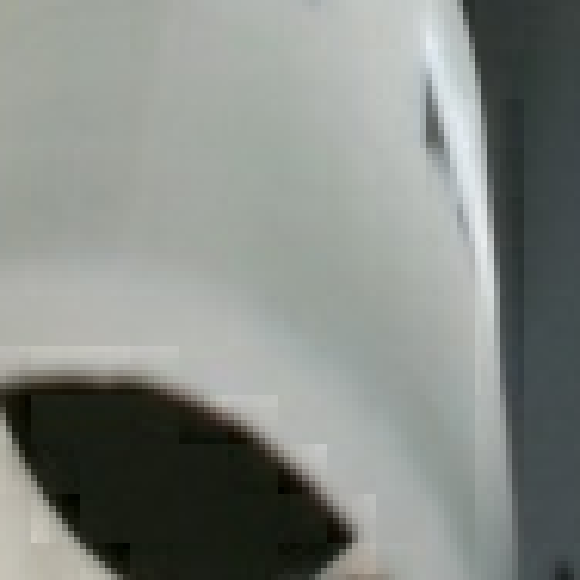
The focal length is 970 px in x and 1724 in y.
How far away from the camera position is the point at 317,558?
17.1 centimetres

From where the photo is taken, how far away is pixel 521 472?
173 mm

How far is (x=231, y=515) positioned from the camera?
0.566ft

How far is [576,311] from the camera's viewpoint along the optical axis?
0.167 meters

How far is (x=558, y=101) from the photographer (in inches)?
6.28

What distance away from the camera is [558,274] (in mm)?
165

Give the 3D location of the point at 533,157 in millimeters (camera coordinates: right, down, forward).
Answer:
(41, -12, 162)

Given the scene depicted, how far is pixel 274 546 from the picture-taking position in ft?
0.568

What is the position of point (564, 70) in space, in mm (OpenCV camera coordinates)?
(46, -21, 159)

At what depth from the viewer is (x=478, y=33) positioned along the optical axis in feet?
0.517

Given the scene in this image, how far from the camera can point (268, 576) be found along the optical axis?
6.85 inches

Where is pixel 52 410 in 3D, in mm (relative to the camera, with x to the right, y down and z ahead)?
(-38, 11, 167)
